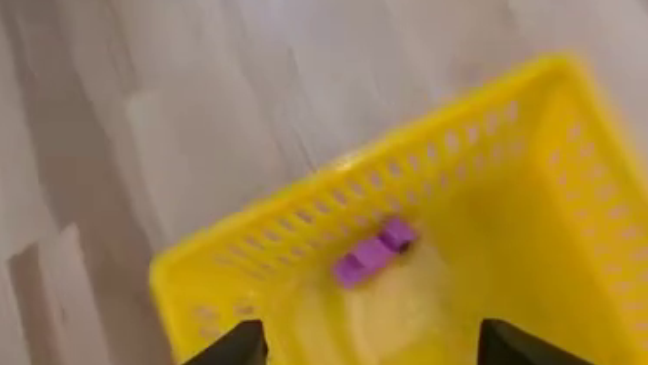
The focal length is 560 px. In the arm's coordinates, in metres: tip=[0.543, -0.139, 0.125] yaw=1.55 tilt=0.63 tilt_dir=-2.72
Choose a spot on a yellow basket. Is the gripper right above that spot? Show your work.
Yellow basket: at (457, 282)
Going straight down, the gripper lands at: (442, 350)
Error right in the picture ≈ 0.006 m
Error up in the picture ≈ 0.026 m
Picture right, in the arm's axes = (cos(yaw), sin(yaw)) = (cos(1.55), sin(1.55)) = (0.021, 1.000)
Picture up, in the arm's axes = (-sin(yaw), cos(yaw)) = (-1.000, 0.021)
Move = error right × picture right + error up × picture up = 0.006 × (0.021, 1.000) + 0.026 × (-1.000, 0.021) = (-0.026, 0.007) m
Goal = tip + move = (0.543, -0.139) + (-0.026, 0.007) = (0.517, -0.132) m
Distance to move = √((-0.026)² + 0.007²) = 0.027 m
Lined up (within 0.02 m)? 0.027 ≥ 0.02, so no
